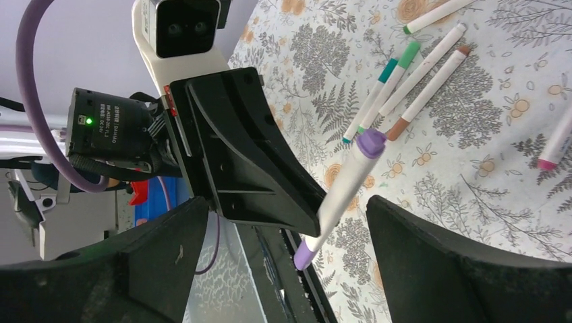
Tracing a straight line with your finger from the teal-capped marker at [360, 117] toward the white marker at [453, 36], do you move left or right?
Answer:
Right.
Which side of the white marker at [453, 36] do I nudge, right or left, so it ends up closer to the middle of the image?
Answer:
Right.
